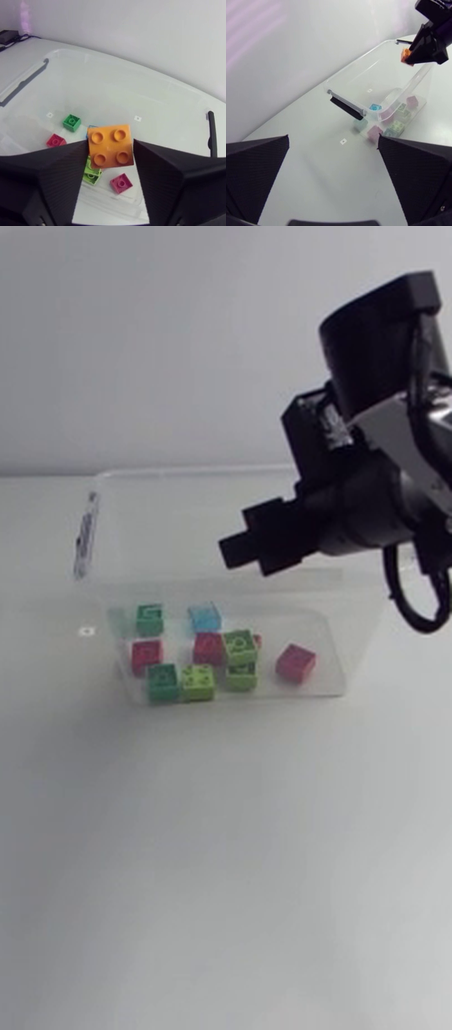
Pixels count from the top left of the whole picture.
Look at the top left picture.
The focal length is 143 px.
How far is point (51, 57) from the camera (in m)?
0.229
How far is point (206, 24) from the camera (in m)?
0.346
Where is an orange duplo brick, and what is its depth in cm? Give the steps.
Pixel: (110, 145)
Edge pixels: (108, 125), (112, 167)
Apparent size = √((112 − 108)² + (167 − 125)²) = 42 px
Physical size ≈ 3.8 cm
Distance = focal length × physical size / apparent size = 143 × 3.8 / 42 = 12.9 cm
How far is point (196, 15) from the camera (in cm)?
34.3
